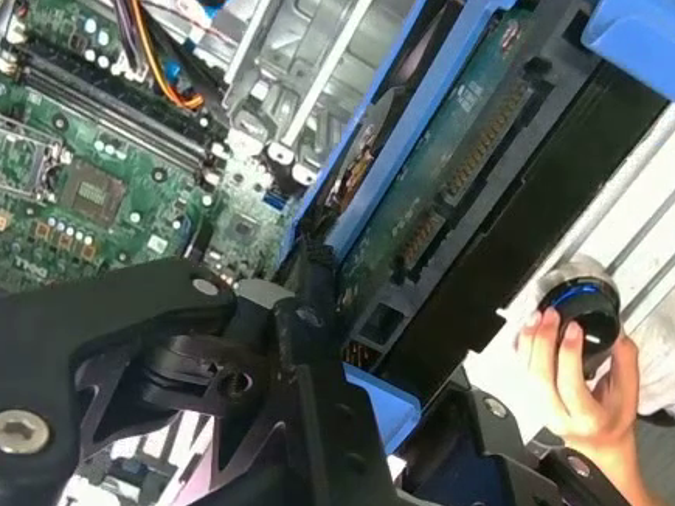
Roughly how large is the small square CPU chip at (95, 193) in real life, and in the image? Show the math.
Real span ≈ 4.0 cm
Edges: (67, 180), (118, 205)
Span in the image = √((118 − 67)² + (205 − 180)²) = 57 px
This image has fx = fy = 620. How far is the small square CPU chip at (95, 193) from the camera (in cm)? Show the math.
Distance from the camera = focal length × real span ÷ span in the image = 620 × 4.0 ÷ 57 = 43.5 cm
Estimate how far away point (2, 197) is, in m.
0.456
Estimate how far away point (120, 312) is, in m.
0.092
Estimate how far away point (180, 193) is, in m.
0.453
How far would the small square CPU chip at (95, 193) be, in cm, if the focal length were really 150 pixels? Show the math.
Distance from the camera = focal length × real span ÷ span in the image = 150 × 4.0 ÷ 57 = 10.5 cm
